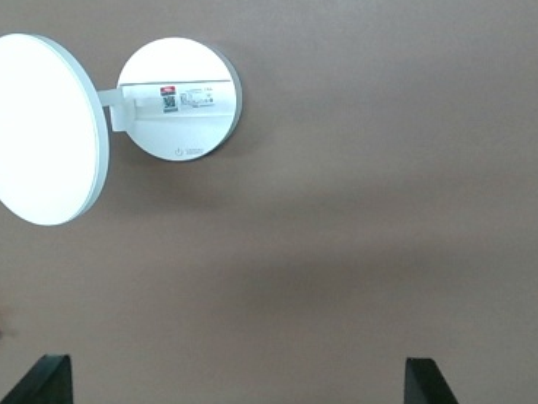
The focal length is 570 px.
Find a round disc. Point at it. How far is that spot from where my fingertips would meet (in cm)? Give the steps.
Where the fingertips would meet: at (240, 370), depth ≈ 16.4 cm
Round disc: at (35, 121), depth ≈ 33.7 cm
Ahead = object depth − fingertip depth = 33.7 − 16.4 = 17.3 cm
Right of the fingertips ≈ -13.3 cm
Down from the fingertips ≈ -8.3 cm
Total distance = √(ahead² + right² + down²) = √(17.3² + (-13.3)² + (-8.3)²) = 23.3 cm
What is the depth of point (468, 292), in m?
0.571
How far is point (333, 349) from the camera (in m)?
0.595
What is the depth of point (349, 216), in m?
0.571
